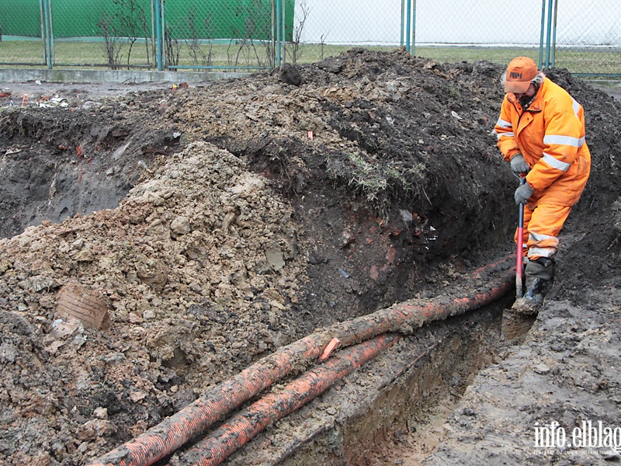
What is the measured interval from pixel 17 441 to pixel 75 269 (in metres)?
1.16

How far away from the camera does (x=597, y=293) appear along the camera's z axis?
15.0 feet

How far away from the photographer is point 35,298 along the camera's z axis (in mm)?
3469

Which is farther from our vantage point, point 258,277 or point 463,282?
point 463,282

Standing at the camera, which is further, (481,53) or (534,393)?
(481,53)

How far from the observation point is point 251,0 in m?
12.1

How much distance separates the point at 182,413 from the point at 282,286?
4.90ft

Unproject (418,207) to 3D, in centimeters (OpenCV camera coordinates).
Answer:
(90, -21, 520)

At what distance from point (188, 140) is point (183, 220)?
110 cm

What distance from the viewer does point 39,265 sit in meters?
3.65

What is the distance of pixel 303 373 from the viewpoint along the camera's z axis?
3.78 meters

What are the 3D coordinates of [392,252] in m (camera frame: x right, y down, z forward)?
(0.65, 0.15, 4.95)

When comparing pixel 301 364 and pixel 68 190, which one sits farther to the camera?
pixel 68 190

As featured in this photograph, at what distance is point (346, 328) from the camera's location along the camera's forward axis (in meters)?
4.17

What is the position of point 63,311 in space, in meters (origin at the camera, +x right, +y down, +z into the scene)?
(-1.39, 0.44, 3.48)

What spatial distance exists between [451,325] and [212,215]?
6.95 ft

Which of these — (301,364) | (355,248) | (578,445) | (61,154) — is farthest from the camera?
(61,154)

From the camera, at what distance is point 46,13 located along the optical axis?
474 inches

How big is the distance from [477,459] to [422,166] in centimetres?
279

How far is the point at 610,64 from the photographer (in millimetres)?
12703

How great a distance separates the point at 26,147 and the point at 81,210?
4.27ft

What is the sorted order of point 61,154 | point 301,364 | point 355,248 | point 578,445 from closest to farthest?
1. point 578,445
2. point 301,364
3. point 355,248
4. point 61,154

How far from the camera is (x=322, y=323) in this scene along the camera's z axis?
4.45m
